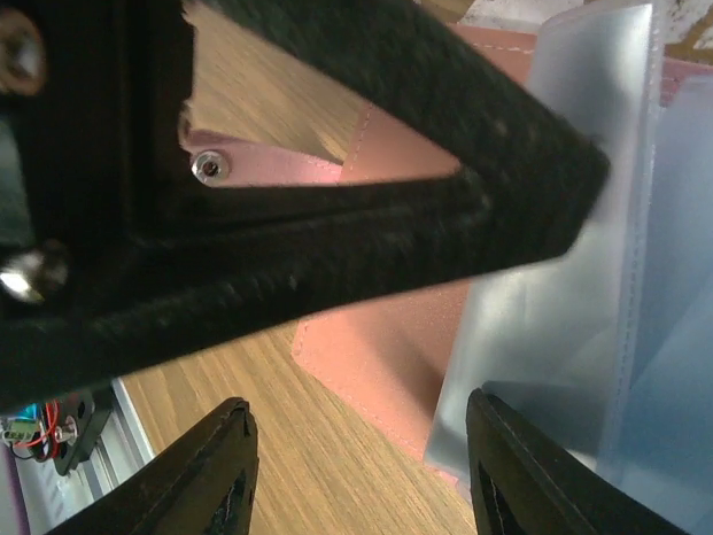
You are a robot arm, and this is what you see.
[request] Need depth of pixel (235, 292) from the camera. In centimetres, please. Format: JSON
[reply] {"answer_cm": 5.2}
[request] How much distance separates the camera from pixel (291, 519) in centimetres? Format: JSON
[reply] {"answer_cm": 15.0}
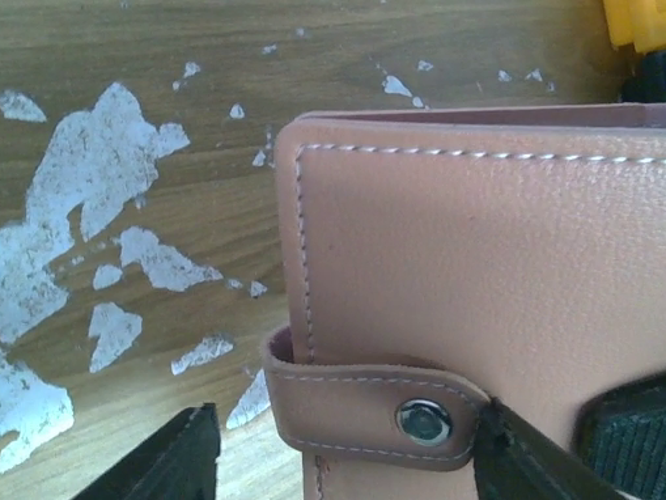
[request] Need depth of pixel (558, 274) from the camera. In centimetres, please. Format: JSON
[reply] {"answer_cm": 7.7}
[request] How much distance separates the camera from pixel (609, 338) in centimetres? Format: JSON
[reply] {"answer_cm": 8.0}
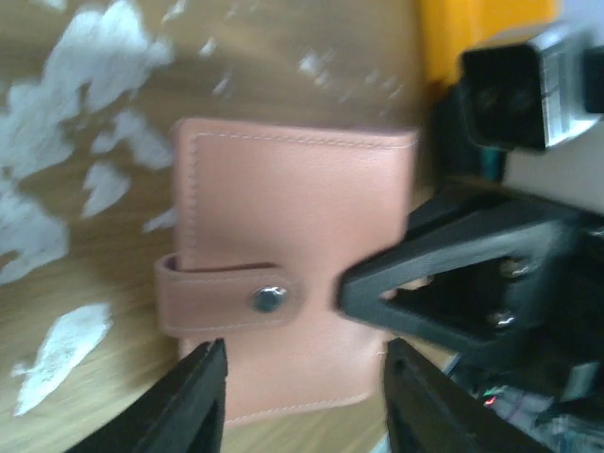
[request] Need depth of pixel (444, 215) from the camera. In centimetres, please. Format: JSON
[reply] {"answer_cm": 14.8}
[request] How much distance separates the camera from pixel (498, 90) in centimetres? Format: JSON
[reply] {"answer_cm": 14.3}
